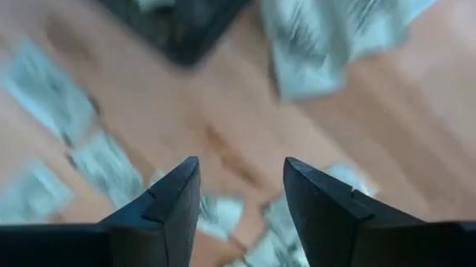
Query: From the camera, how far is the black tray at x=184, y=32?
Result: About 14.9 cm
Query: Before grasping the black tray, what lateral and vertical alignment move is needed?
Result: 3.1 cm left; 5.1 cm up
